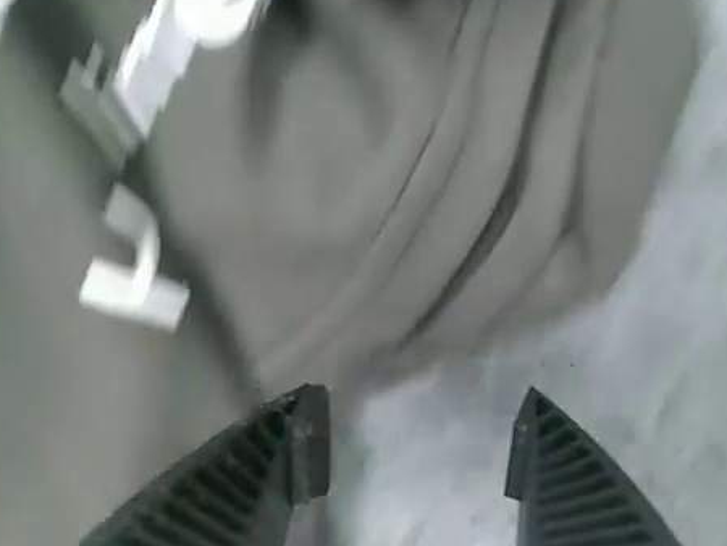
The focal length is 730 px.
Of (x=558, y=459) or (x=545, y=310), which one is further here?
(x=545, y=310)

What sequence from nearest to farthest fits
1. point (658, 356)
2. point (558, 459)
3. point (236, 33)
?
point (558, 459) → point (236, 33) → point (658, 356)

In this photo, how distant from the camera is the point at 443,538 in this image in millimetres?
189

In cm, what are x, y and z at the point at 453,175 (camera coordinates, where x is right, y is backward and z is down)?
(2.1, -17.0, -2.3)

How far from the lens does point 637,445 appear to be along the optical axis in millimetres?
188

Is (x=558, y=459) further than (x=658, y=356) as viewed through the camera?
No

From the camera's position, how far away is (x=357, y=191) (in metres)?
0.169

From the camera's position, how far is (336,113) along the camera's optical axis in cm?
16.5

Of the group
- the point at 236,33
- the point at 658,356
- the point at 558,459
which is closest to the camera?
the point at 558,459

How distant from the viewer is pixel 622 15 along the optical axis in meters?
0.166

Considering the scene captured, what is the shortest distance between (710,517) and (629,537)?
12.2 centimetres

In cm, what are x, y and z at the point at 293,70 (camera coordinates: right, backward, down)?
(-1.5, -16.2, -4.5)

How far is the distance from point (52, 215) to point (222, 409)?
0.059 meters

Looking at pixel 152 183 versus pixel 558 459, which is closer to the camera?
pixel 558 459

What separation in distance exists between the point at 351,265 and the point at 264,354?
1.18 inches

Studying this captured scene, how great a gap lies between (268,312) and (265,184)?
30mm

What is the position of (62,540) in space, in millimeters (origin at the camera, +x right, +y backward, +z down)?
(-73, -177, 65)

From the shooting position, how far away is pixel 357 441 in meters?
0.182

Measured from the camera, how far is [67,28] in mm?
156

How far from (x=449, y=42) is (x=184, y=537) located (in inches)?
4.66

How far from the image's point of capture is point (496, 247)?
175mm

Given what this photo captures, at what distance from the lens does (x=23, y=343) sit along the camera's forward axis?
170 millimetres

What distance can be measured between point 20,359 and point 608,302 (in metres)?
0.141
